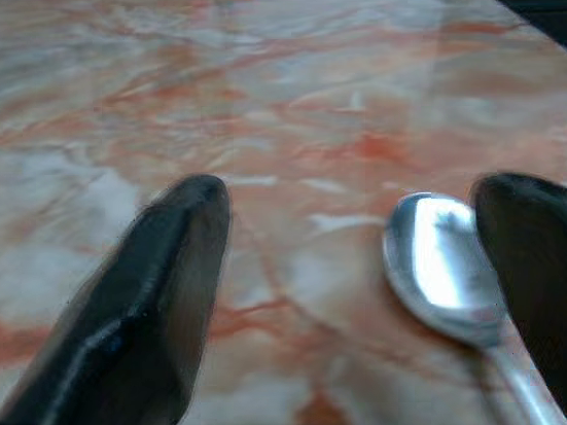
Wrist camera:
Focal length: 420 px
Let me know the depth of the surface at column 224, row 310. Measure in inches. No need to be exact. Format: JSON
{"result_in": 6}
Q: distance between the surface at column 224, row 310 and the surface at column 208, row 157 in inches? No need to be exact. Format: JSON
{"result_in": 5}
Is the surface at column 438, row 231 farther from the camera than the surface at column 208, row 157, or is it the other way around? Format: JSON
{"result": "surface at column 208, row 157"}
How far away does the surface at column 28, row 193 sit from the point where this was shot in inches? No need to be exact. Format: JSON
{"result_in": 9}
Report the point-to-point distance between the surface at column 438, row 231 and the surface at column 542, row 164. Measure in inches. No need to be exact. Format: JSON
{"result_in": 4}
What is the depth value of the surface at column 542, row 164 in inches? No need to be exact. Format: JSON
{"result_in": 8}
